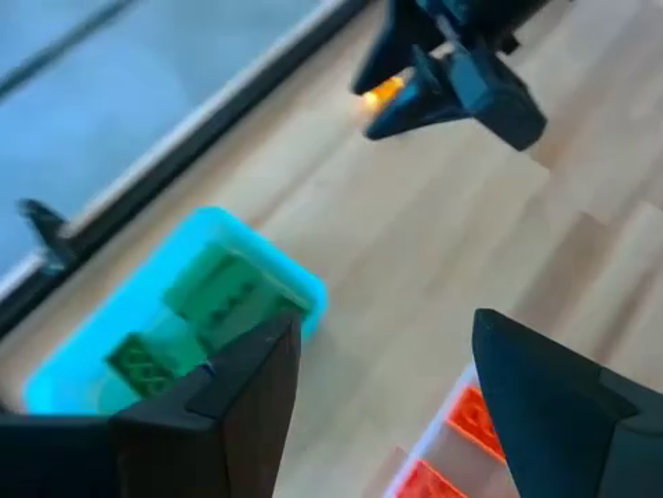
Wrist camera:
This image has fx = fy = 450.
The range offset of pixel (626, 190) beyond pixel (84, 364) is 8.4 cm.
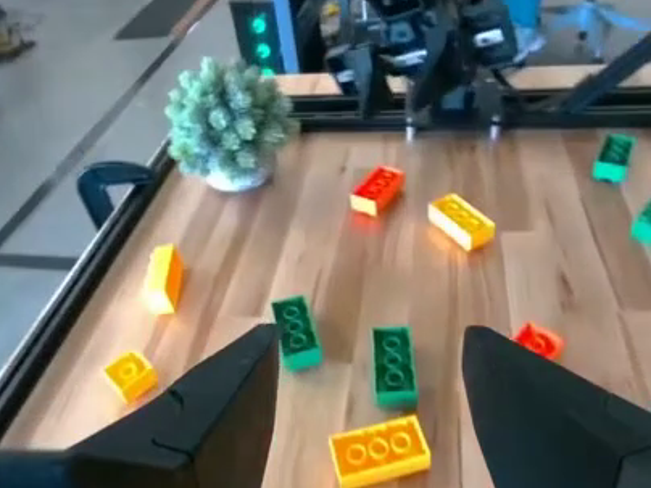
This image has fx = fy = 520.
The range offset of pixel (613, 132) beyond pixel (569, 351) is 23.6 cm.
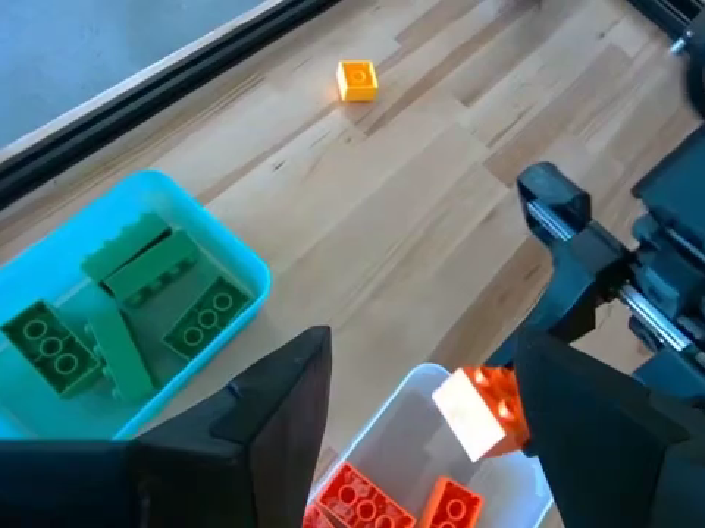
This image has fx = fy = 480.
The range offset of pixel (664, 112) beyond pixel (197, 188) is 13.6 cm.
